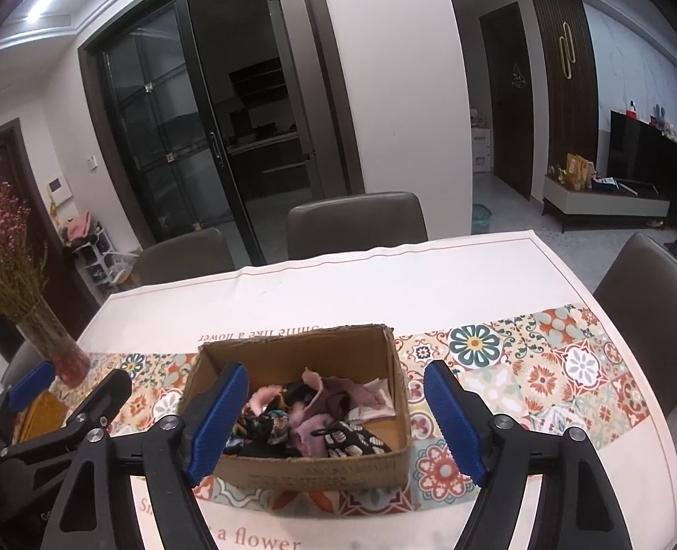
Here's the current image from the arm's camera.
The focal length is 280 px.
**Question:** How much deeper does point (170,175) sit in the image than point (560,338)?
**Answer:** 1142 mm

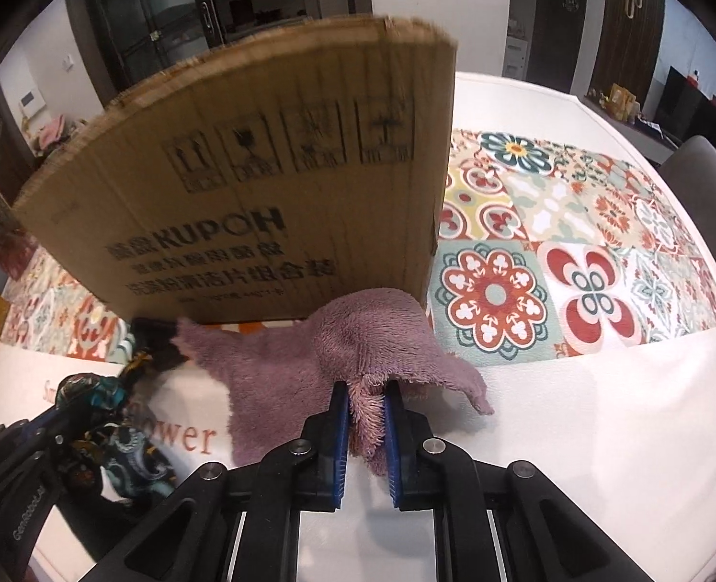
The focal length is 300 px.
**Question:** How much deeper does point (210,448) sit in the image than point (419,345)?
**Answer:** 35 mm

